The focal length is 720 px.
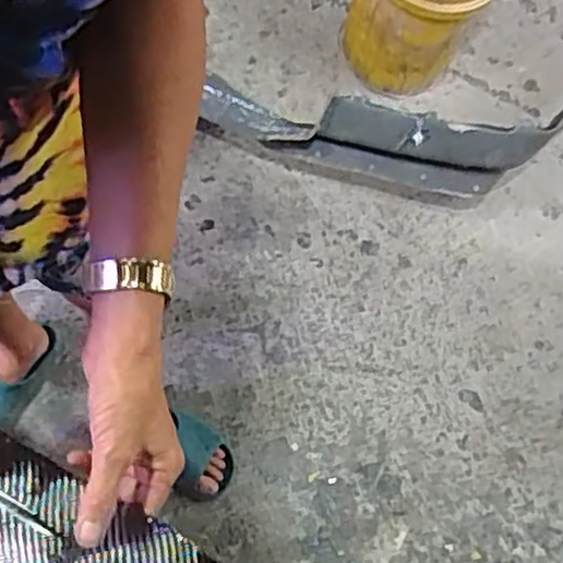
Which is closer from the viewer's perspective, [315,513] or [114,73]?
[114,73]

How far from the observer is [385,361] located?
149.4 cm

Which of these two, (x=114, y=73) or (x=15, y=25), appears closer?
(x=15, y=25)

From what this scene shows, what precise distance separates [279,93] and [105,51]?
1.34 m

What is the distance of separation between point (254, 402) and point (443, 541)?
0.45m

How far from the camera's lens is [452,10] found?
1.51 metres

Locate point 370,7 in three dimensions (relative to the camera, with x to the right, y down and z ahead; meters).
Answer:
(0.187, -0.567, 1.618)

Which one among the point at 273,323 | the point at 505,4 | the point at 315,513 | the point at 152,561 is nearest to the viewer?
the point at 152,561

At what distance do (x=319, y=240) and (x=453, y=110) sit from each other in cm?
48.0

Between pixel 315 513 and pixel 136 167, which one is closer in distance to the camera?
pixel 136 167

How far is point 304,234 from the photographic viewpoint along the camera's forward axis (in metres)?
1.59

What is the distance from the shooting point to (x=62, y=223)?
0.67 meters

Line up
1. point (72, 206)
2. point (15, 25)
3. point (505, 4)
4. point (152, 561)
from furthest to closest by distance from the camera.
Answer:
point (505, 4) → point (72, 206) → point (152, 561) → point (15, 25)

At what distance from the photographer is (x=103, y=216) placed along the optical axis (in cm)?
46.5

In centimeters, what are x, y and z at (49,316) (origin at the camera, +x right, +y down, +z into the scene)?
(-44.8, 7.3, 140.2)

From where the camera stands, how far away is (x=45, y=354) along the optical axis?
53.82 inches

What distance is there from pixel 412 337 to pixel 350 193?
0.35 meters

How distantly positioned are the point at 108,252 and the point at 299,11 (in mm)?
1553

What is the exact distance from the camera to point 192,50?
45.5 cm

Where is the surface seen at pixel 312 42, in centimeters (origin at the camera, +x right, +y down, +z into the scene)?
(7.4, -56.4, 183.3)

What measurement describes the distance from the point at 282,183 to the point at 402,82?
15.53 inches

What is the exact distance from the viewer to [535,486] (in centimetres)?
142.8

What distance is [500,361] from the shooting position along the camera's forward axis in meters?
1.53
